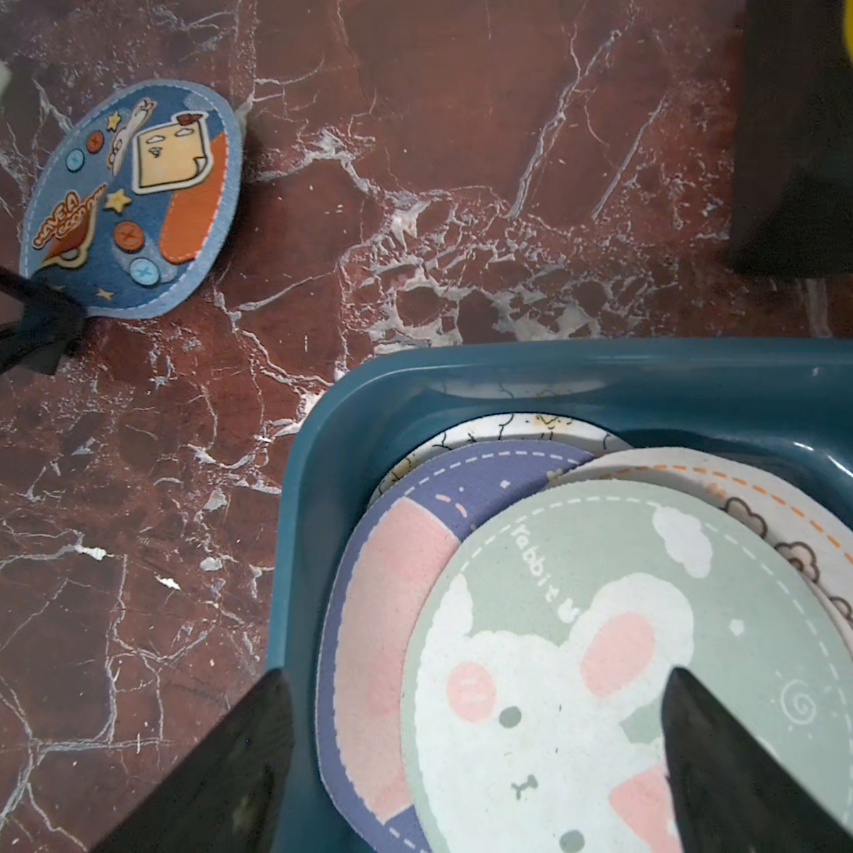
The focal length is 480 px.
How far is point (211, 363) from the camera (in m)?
0.273
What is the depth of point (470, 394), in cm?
20.4
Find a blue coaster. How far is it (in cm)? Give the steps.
Pixel: (136, 190)
Edges: (85, 306), (191, 83)
Apparent span = √((191 - 85)² + (306 - 83)²) = 247 px
True span ≈ 12.9 cm
Distance = focal length · true span / apparent span = 480 · 12.9 / 247 = 25.1 cm
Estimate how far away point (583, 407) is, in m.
0.213
